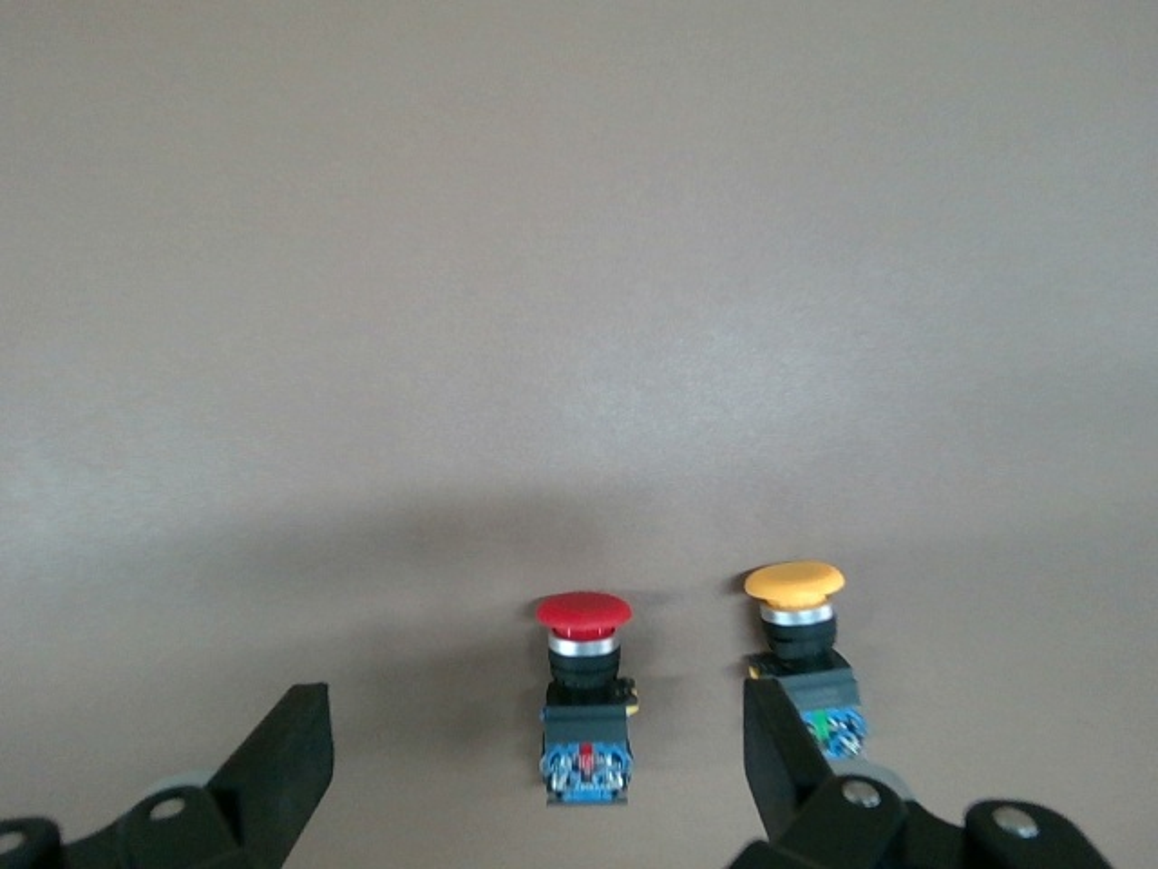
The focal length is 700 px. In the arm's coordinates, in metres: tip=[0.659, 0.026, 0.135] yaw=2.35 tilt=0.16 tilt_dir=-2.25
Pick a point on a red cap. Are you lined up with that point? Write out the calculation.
Red cap: pixel (581, 616)
Where the gripper would land: (560, 595)
Offset right in the image ~ 0.009 m
Offset up in the image ~ -0.005 m
Image right, in the arm's axes = (cos(yaw), sin(yaw)) = (cos(2.35), sin(2.35)) = (-0.703, 0.711)
Image up, in the arm's axes = (-sin(yaw), cos(yaw)) = (-0.711, -0.703)
Move = offset right * image right + offset up * image up = 0.009 * (-0.703, 0.711) + (-0.005) * (-0.711, -0.703) = (-0.003, 0.010) m
New position = tip + move = (0.659, 0.026) + (-0.003, 0.010) = (0.656, 0.036) m
Length of the move = sqrt((-0.003)**2 + 0.010**2) = 0.010 m
Lined up (within 0.02 m)? 0.010 < 0.02, so yes
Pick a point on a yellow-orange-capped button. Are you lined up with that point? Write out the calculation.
Yellow-orange-capped button: pixel (793, 583)
Where the gripper would land: (560, 595)
Offset right in the image ~ 0.092 m
Offset up in the image ~ 0.006 m
Image right, in the arm's axes = (cos(yaw), sin(yaw)) = (cos(2.35), sin(2.35)) = (-0.703, 0.711)
Image up, in the arm's axes = (-sin(yaw), cos(yaw)) = (-0.711, -0.703)
Move = offset right * image right + offset up * image up = 0.092 * (-0.703, 0.711) + 0.006 * (-0.711, -0.703) = (-0.069, 0.061) m
New position = tip + move = (0.659, 0.026) + (-0.069, 0.061) = (0.590, 0.087) m
Length of the move = sqrt((-0.069)**2 + 0.061**2) = 0.092 m
Lined up (within 0.02 m)? 0.092 >= 0.02, so no
